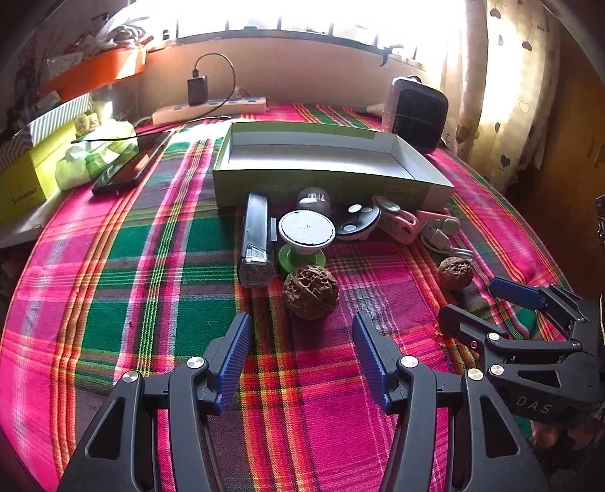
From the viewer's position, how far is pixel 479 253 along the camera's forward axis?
19.5 centimetres

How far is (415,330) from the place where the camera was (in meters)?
0.13

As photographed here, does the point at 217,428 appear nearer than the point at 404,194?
Yes

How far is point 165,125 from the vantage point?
364 mm

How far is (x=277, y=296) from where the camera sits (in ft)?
0.46

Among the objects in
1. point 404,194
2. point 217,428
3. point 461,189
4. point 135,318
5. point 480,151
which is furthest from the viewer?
point 480,151

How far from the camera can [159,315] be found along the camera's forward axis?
121 millimetres

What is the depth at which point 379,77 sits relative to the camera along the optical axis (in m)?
0.51

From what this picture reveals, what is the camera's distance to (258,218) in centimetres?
14.7

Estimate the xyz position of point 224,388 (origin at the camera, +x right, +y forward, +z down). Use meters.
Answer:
(-0.027, 0.070, 0.046)

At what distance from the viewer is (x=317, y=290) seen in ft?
0.39

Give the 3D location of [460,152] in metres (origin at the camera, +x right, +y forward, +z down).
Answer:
(0.411, 0.457, -0.271)

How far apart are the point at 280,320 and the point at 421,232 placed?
0.469 feet

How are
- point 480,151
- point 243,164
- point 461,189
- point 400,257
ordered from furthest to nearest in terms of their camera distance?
point 480,151, point 461,189, point 243,164, point 400,257

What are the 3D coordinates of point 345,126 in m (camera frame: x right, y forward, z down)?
(0.059, 0.283, -0.181)

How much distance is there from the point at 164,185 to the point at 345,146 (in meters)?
0.24

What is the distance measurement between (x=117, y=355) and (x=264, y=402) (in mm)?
92

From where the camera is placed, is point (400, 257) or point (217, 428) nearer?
point (217, 428)

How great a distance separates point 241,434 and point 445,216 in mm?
227

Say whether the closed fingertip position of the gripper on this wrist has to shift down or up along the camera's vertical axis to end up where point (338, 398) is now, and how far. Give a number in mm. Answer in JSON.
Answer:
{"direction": "down", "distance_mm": 37}

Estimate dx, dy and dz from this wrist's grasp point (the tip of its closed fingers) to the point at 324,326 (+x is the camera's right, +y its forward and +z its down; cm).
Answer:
(1.3, 0.0, 0.6)

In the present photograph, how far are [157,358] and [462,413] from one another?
143 millimetres

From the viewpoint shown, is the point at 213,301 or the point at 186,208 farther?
the point at 186,208

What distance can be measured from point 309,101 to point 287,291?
0.62 meters

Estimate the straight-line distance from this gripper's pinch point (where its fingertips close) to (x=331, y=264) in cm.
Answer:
4.8

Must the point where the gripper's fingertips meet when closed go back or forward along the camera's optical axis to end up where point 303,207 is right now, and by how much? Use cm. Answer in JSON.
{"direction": "forward", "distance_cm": 2.9}

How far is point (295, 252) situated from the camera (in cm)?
14.7
